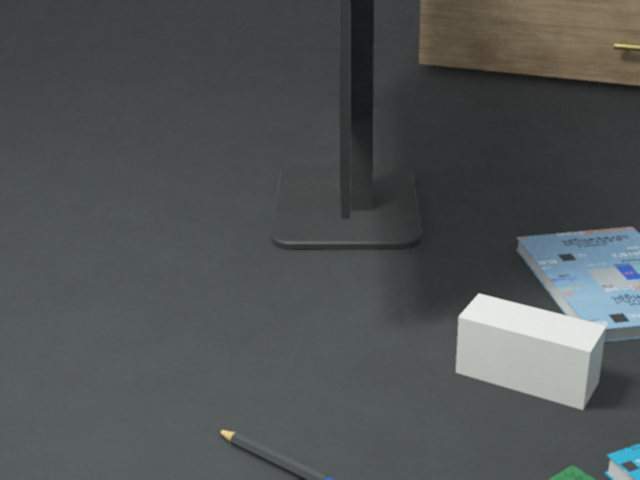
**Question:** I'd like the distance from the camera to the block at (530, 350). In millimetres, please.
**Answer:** 820 millimeters

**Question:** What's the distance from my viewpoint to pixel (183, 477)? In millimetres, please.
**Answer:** 749 millimeters

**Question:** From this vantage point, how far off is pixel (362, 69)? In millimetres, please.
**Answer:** 1077 millimeters

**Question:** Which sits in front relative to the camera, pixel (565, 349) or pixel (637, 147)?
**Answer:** pixel (565, 349)

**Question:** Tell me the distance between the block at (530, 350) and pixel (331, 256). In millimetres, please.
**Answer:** 308 millimeters

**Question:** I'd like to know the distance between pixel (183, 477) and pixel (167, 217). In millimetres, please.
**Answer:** 473 millimeters

